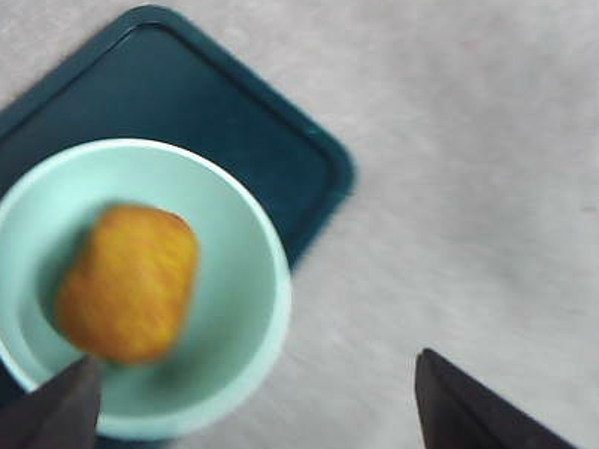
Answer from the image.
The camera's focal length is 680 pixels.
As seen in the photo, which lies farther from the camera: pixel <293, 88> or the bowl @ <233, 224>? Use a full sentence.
Of pixel <293, 88> and the bowl @ <233, 224>, the one farther from the camera is pixel <293, 88>.
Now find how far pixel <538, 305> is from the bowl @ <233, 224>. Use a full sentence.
The bowl @ <233, 224> and pixel <538, 305> sit about 19.8 centimeters from each other.
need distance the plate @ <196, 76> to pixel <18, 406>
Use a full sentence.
Taking depth into account, the plate @ <196, 76> and pixel <18, 406> are 30.7 centimeters apart.
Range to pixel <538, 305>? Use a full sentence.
The estimated depth of pixel <538, 305> from the camera is 40.3 centimeters.
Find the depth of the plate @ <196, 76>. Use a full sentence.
The plate @ <196, 76> sits 38.5 centimeters from the camera.
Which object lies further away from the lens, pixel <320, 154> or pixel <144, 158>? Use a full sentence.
Checking pixel <320, 154> against pixel <144, 158>, the farther from the camera turns out to be pixel <320, 154>.
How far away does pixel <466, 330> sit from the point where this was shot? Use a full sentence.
Measured from the camera, pixel <466, 330> is 38.0 centimeters away.
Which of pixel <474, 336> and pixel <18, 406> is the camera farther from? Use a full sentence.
Between pixel <474, 336> and pixel <18, 406>, the one lying at greater depth is pixel <474, 336>.
